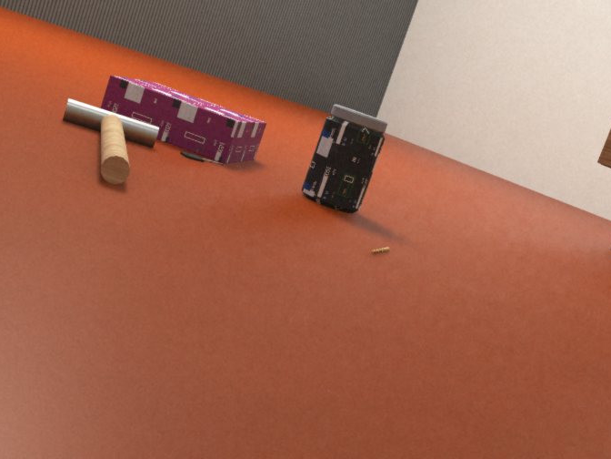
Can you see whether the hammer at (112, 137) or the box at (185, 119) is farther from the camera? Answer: The box.
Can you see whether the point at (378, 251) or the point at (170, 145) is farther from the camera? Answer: The point at (170, 145).
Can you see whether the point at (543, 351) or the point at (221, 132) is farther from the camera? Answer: The point at (221, 132).
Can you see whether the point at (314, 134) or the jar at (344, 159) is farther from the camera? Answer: The point at (314, 134).
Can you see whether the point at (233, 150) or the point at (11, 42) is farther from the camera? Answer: The point at (11, 42).
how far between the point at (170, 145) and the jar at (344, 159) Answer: 24 centimeters.
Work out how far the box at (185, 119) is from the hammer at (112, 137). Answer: 31 centimeters.
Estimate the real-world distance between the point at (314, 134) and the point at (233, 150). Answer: 131 centimeters.
